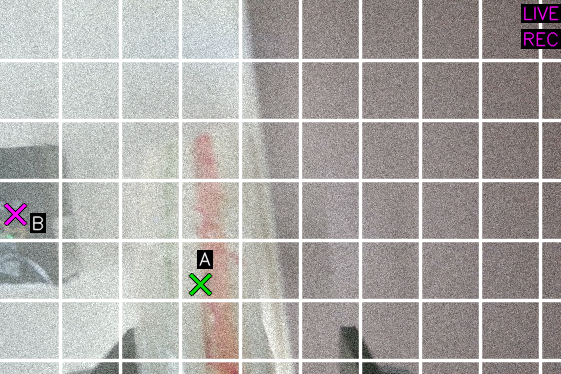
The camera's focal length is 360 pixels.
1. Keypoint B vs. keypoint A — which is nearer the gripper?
Keypoint A.
